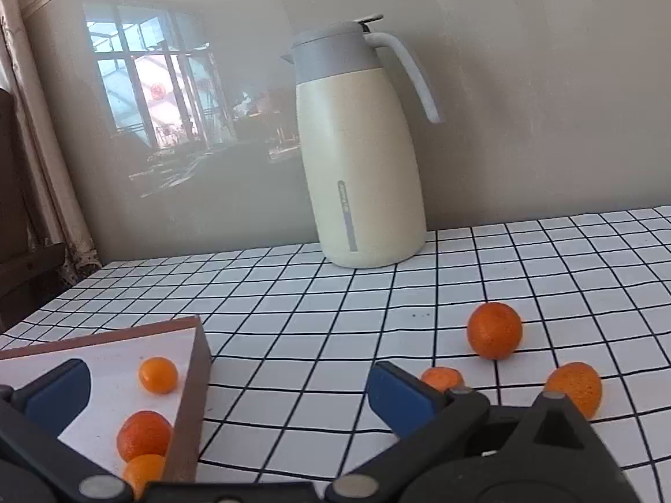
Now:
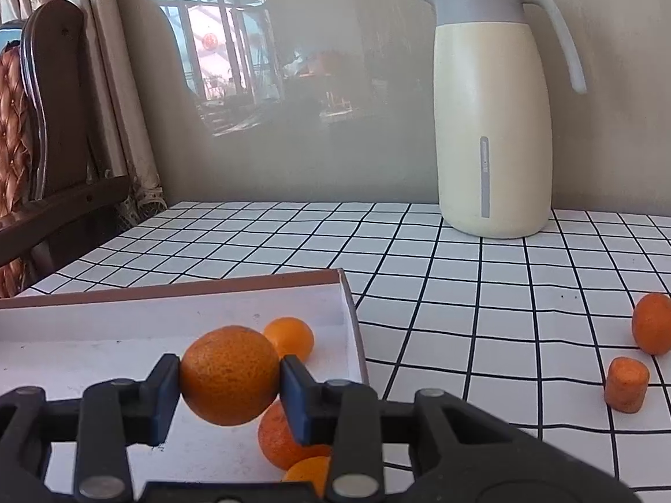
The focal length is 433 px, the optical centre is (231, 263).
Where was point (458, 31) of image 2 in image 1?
[314, 87]
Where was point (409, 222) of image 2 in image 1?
[295, 262]
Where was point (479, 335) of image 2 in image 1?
[322, 358]
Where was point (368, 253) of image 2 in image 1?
[250, 296]
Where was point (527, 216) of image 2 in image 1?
[397, 244]
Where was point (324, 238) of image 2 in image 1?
[218, 286]
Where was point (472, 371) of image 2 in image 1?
[306, 389]
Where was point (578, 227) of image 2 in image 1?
[457, 245]
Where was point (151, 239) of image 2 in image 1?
[81, 299]
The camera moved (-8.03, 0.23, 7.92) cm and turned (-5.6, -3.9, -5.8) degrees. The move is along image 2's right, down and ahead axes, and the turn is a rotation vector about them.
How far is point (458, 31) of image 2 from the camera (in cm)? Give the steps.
Match in image 1: (314, 87)
Lens distortion: too large to triangulate
Depth by eye ≈ 32.4 cm
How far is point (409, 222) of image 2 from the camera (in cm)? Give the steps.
Match in image 1: (295, 262)
Lens distortion: too large to triangulate
Depth by eye ≈ 46.1 cm
